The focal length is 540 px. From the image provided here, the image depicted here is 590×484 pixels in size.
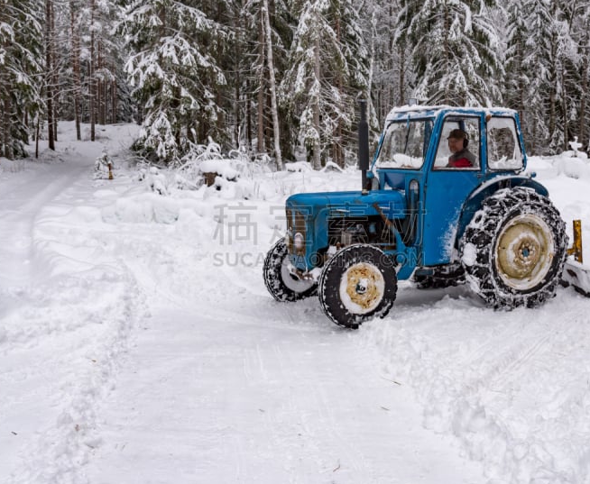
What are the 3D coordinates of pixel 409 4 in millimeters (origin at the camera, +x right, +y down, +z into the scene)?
(3800, -7894, 17755)

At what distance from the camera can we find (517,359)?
4549 mm

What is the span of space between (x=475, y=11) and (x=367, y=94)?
4.54 meters

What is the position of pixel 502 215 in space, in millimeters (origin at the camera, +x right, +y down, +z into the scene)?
(2250, -284, 5752)

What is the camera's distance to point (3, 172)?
20723 millimetres

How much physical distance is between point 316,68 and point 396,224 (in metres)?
12.5

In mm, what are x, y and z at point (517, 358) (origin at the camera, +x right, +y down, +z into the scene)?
(1908, 998, 4568)

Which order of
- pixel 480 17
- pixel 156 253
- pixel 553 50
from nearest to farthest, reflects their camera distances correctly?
pixel 156 253
pixel 480 17
pixel 553 50

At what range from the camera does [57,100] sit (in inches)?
1381

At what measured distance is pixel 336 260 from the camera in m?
5.45

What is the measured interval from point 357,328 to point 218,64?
1712 centimetres

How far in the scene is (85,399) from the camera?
388cm

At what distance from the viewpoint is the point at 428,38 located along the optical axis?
1698cm

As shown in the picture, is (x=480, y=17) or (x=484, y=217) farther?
(x=480, y=17)

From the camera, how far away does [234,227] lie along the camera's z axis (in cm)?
1015

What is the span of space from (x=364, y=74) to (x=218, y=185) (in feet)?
46.0

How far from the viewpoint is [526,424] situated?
134 inches

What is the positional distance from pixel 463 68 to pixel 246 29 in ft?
34.2

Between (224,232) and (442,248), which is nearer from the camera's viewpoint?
(442,248)

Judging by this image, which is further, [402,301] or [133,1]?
[133,1]

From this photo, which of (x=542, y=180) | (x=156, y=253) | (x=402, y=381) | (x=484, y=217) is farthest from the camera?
(x=542, y=180)

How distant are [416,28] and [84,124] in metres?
35.1

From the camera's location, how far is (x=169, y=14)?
691 inches
